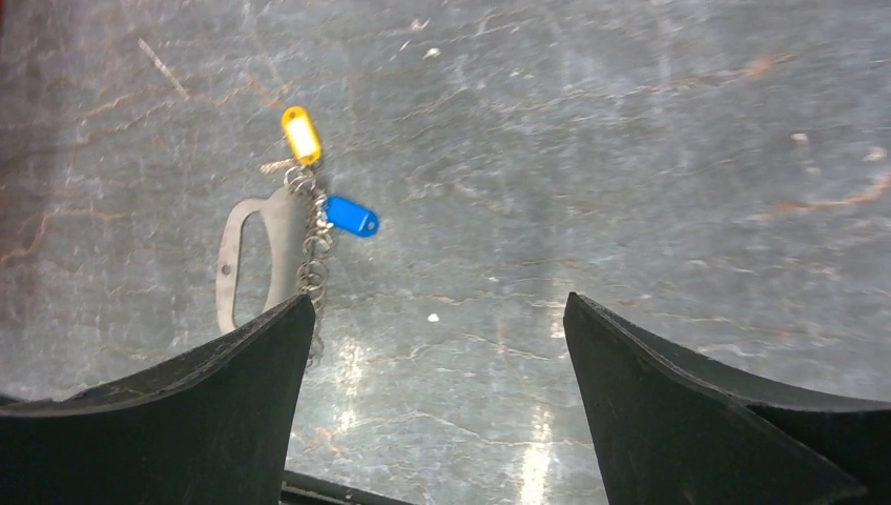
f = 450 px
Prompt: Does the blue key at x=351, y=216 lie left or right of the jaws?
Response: To bring the tool in line with the blue key at x=351, y=216, nudge it left.

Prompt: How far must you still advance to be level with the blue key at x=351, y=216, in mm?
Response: Only counting the approach direction, the blue key at x=351, y=216 is forward of the fingertip plane by 166 mm.

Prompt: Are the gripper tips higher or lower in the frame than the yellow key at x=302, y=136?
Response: In the frame, the gripper tips appear lower than the yellow key at x=302, y=136.

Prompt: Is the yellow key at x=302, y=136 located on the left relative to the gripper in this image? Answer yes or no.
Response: Yes.

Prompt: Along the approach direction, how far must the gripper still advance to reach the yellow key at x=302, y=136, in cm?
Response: Depth-wise, along the approach, the yellow key at x=302, y=136 lies in front of the fingers by 21.7 cm.

